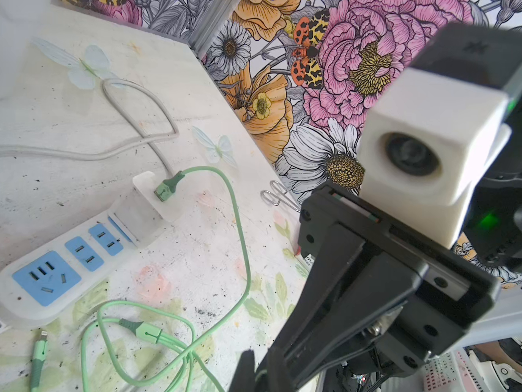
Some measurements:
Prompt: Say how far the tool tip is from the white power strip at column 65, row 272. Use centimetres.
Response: 21.6 centimetres

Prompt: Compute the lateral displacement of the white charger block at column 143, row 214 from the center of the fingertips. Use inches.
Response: 4.8 inches left

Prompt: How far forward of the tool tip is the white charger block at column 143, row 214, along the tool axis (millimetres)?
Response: 174 millimetres

